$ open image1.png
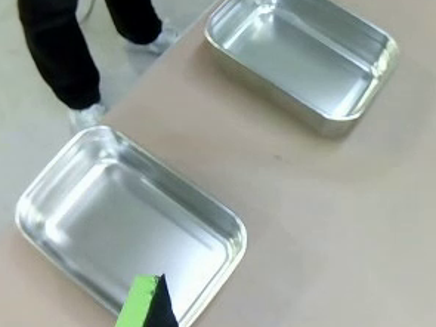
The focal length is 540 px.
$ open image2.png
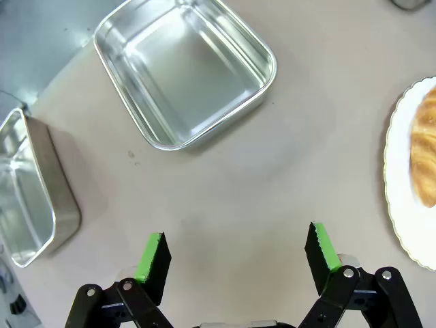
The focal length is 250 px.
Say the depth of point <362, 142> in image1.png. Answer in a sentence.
Point <362, 142> in image1.png appears at a camera distance of 21.2 inches.
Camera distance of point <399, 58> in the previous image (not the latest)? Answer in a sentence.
The z-distance from the camera to point <399, 58> in the previous image (not the latest) is 23.0 inches.
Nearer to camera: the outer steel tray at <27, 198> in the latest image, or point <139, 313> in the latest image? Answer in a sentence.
For the outer steel tray at <27, 198> in the latest image versus point <139, 313> in the latest image, closer to the camera is point <139, 313> in the latest image.
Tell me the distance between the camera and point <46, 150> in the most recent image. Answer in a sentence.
The picture puts point <46, 150> in the most recent image at a depth of 10.0 inches.
